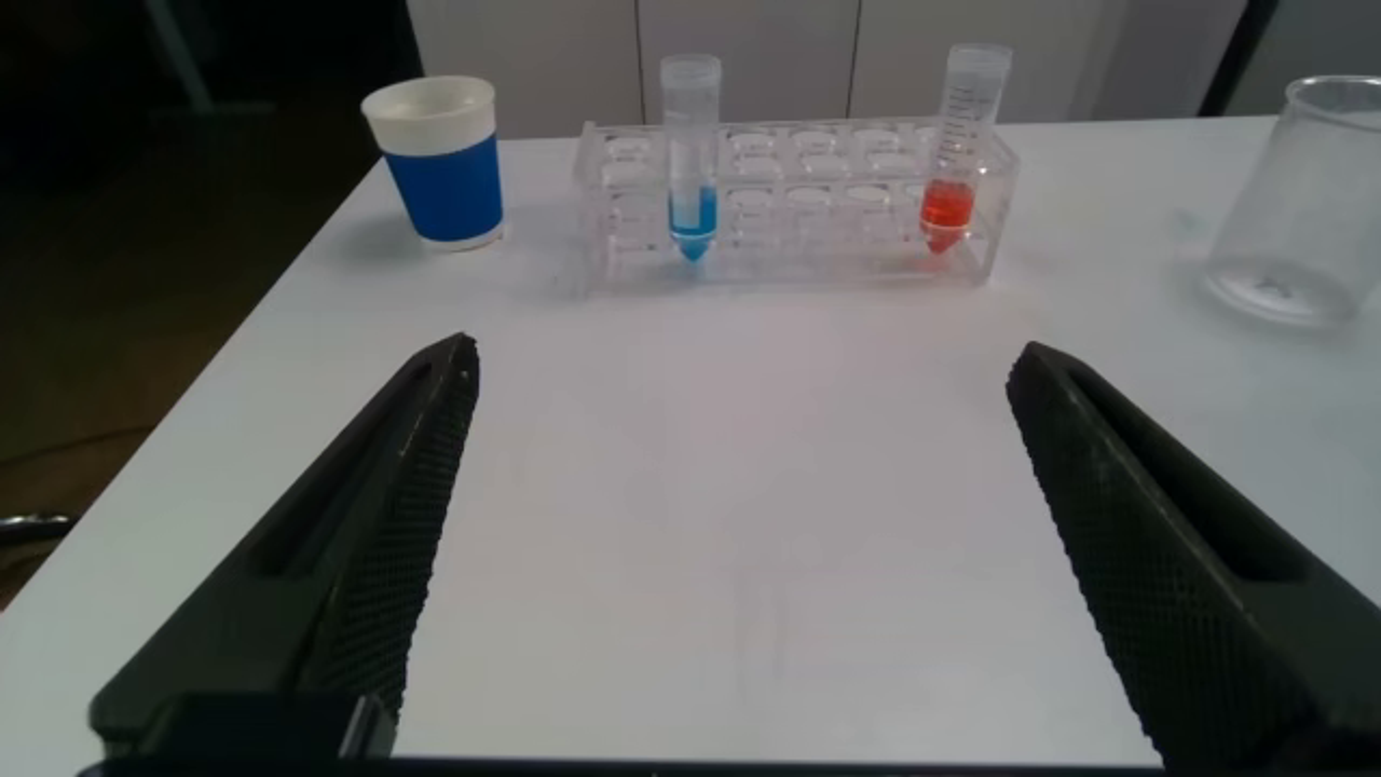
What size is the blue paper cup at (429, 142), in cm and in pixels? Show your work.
True span ≈ 11.0 cm
Opposite edges: (425, 77), (438, 249)
Apparent span = √((438 − 425)² + (249 − 77)²) = 172 px
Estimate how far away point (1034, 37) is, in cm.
106.3
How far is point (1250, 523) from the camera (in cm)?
7.8
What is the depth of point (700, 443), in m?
0.319
